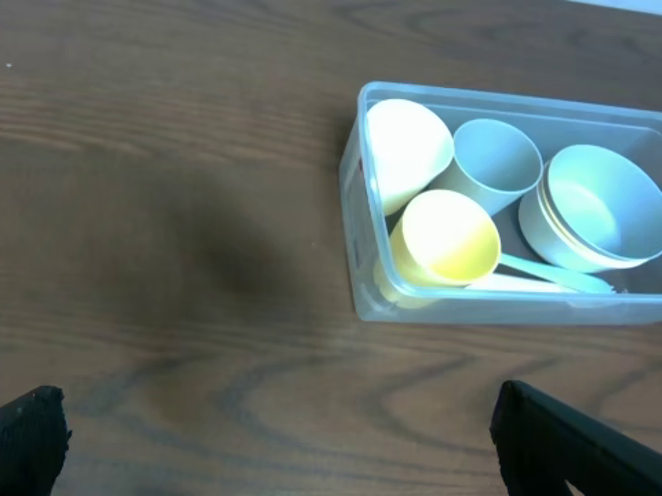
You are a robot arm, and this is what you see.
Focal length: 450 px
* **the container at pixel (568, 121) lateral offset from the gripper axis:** 27.0 centimeters right
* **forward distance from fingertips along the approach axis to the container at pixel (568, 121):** 34.1 centimeters
